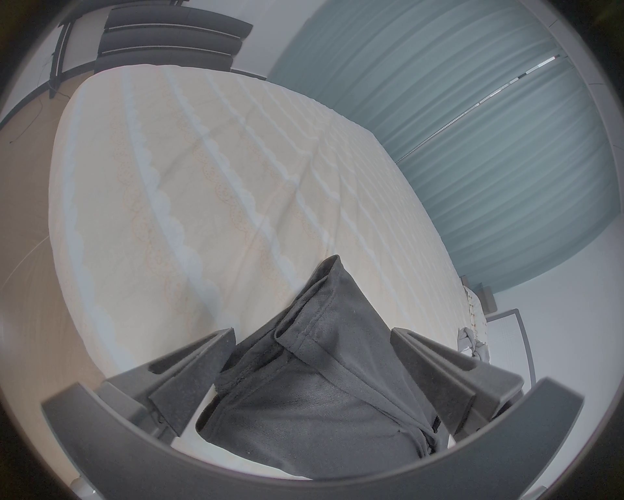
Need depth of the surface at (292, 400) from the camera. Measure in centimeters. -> 10.2 cm
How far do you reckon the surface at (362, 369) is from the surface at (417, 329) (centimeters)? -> 22.1 cm
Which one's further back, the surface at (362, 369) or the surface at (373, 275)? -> the surface at (373, 275)
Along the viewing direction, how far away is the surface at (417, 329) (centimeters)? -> 28.6 cm
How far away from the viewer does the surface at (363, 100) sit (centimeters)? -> 107.1 cm
